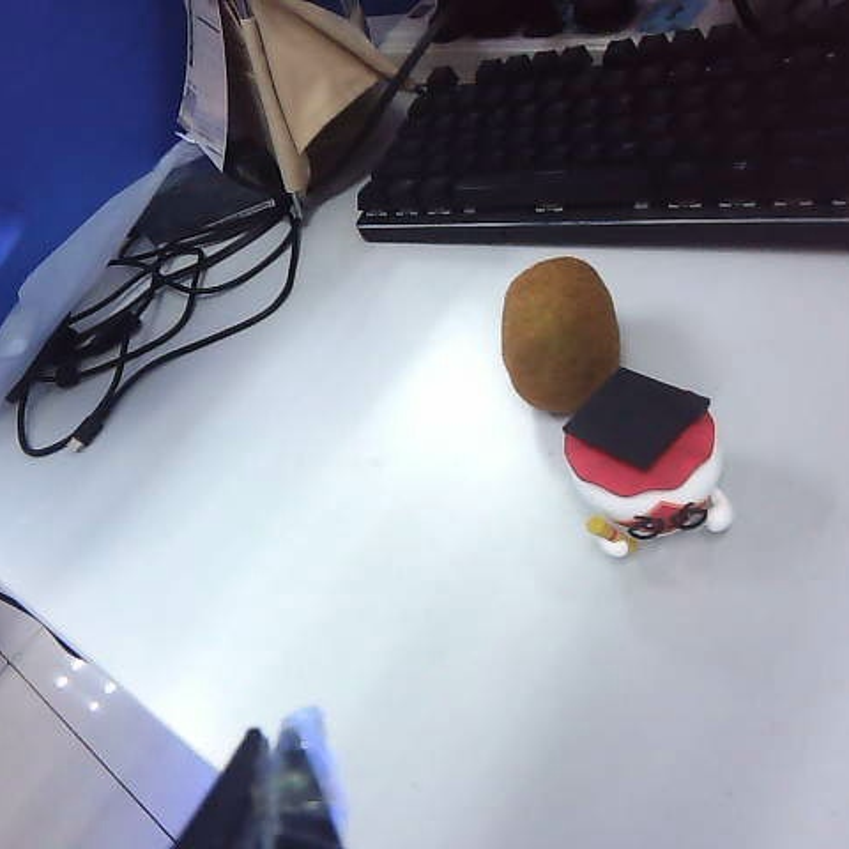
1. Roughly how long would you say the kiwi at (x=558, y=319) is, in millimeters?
70
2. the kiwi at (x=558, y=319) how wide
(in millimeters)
49
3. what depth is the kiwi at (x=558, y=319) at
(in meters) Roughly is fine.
0.34
